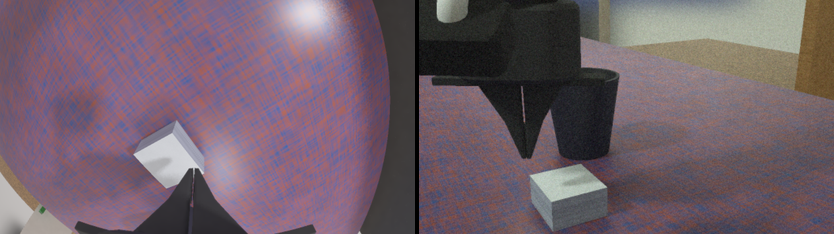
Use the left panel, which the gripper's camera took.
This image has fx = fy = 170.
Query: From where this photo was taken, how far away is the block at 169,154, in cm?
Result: 15.0 cm
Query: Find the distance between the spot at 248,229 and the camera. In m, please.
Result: 0.261 m
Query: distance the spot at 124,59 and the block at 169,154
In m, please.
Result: 0.100 m
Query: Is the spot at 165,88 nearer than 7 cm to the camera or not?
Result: Nope
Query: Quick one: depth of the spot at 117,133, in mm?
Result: 170 mm
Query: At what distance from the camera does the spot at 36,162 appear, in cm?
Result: 19.7 cm
